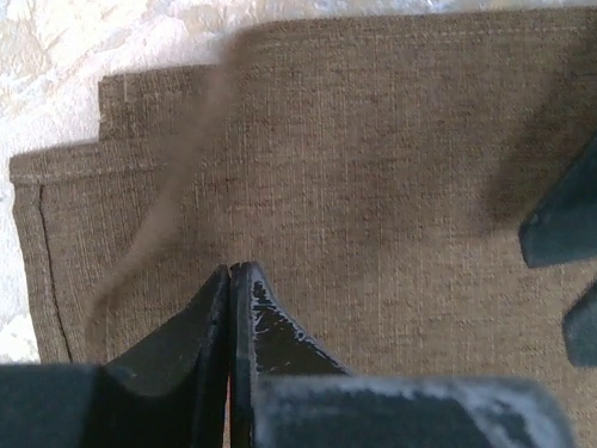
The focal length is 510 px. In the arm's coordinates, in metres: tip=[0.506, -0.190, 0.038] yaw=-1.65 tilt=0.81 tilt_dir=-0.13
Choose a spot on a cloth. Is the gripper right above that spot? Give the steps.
Cloth: pixel (416, 120)
Where the gripper would land: (239, 262)
Gap right in the picture ~ 0.056 m
Gap up in the picture ~ 0.047 m
Picture right, in the arm's axes = (cos(yaw), sin(yaw)) = (cos(-1.65), sin(-1.65)) = (-0.079, -0.997)
Picture up, in the arm's axes = (-sin(yaw), cos(yaw)) = (0.997, -0.079)
Move = gap right * picture right + gap up * picture up = 0.056 * (-0.079, -0.997) + 0.047 * (0.997, -0.079) = (0.042, -0.060) m
Goal = tip + move = (0.506, -0.190) + (0.042, -0.060) = (0.548, -0.250) m
Distance to move = sqrt(0.042**2 + (-0.060)**2) = 0.073 m
Lined up (within 0.02 m)? 0.073 >= 0.02, so no
